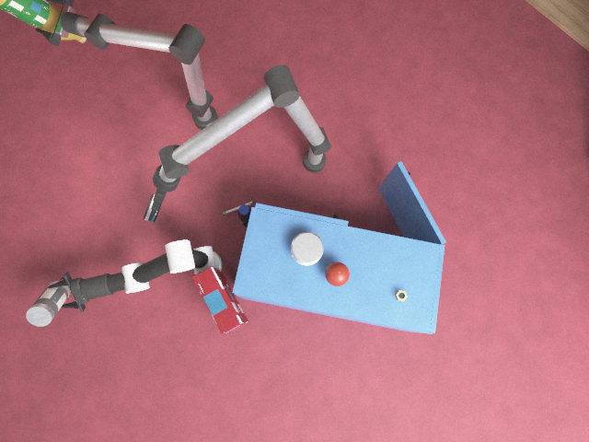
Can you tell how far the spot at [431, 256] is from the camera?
Around 1087 mm

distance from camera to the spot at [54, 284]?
Around 1120 mm

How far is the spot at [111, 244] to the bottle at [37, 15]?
Around 707 mm

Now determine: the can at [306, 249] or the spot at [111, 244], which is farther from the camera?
The spot at [111, 244]

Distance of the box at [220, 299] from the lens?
Around 1058 mm

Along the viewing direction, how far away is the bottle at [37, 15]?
Around 1193 mm

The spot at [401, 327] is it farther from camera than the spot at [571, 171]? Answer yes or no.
No

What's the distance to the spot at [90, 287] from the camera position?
Around 1114 mm

